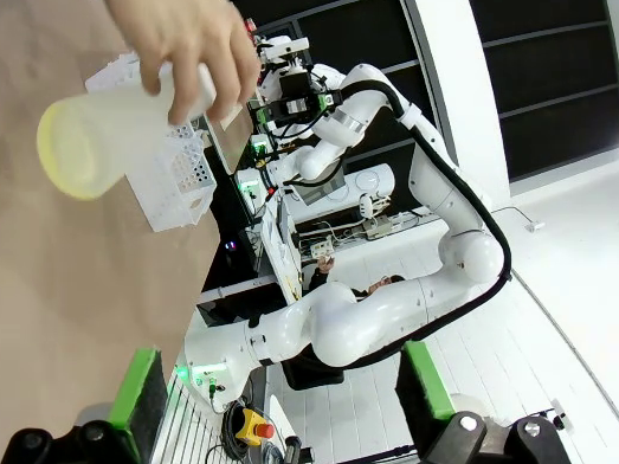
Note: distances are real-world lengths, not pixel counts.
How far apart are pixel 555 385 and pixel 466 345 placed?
84.2cm

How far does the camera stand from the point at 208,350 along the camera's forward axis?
89.7 centimetres

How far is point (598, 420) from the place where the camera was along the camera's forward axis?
2.21m

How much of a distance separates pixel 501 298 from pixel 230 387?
3221 millimetres

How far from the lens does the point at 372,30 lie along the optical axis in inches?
168.04

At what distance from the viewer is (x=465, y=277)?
2.704ft

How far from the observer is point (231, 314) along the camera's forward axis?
102.74 inches

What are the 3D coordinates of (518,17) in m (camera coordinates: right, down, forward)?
(2.337, -2.353, 3.914)

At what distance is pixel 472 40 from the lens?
3983 millimetres

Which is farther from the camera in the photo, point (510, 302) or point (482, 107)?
point (482, 107)

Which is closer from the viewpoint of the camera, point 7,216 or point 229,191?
point 7,216

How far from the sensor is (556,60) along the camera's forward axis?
413.4 centimetres

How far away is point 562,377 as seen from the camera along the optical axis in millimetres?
2624

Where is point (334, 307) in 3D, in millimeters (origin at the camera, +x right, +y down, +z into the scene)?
(52, 154, 872)

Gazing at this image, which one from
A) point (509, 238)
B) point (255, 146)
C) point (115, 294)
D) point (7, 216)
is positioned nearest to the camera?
point (7, 216)

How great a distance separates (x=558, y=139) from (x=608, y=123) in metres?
0.89

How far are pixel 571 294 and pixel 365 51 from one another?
3213 millimetres

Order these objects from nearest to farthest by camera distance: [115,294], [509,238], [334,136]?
[115,294] < [334,136] < [509,238]

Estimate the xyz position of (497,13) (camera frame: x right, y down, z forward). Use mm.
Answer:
(2061, -2346, 3904)

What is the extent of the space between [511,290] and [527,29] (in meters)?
2.87

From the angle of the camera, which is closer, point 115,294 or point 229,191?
point 115,294

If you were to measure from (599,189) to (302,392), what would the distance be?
4.00 meters

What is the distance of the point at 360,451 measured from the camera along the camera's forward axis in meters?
2.75
